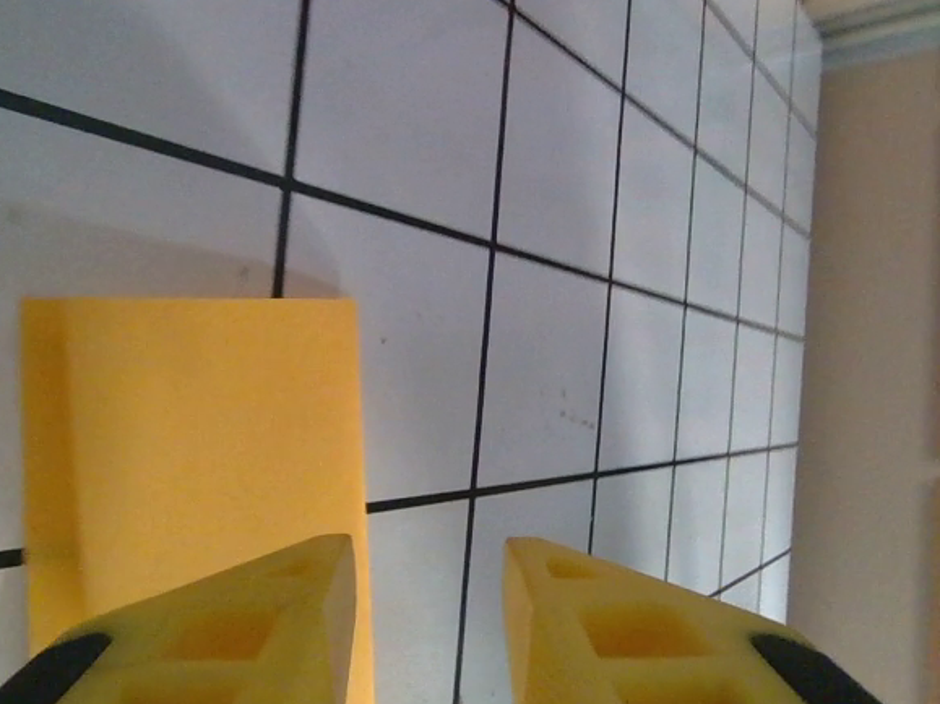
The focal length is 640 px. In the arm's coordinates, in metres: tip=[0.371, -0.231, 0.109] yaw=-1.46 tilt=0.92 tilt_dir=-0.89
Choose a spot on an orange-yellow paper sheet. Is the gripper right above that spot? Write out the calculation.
Orange-yellow paper sheet: pixel (195, 425)
Going straight down, the gripper lands at: (146, 470)
Error right in the picture ~ 0.012 m
Error up in the picture ~ 0.010 m
Picture right, in the arm's axes = (cos(yaw), sin(yaw)) = (cos(-1.46), sin(-1.46)) = (0.111, -0.994)
Picture up, in the arm's axes = (-sin(yaw), cos(yaw)) = (0.994, 0.111)
Move = error right * picture right + error up * picture up = 0.012 * (0.111, -0.994) + 0.010 * (0.994, 0.111) = (0.011, -0.011) m
Goal = tip + move = (0.371, -0.231) + (0.011, -0.011) = (0.382, -0.242) m
Length of the move = sqrt(0.011**2 + (-0.011)**2) = 0.016 m
Lined up (within 0.02 m)? 0.016 < 0.02, so yes
